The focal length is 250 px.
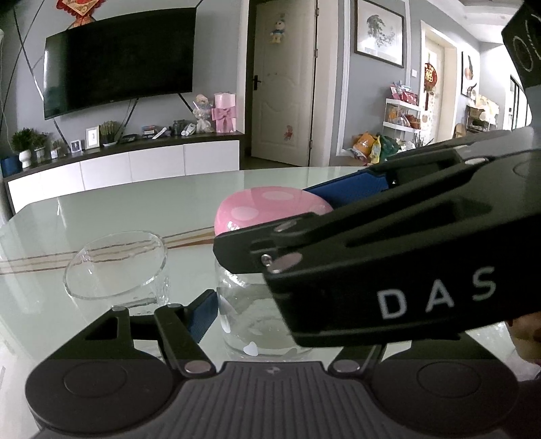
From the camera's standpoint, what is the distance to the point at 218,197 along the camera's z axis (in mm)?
463

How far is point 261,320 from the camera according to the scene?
125 mm

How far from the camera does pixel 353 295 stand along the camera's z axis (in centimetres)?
4.8

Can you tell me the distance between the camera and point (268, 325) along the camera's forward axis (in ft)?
0.41
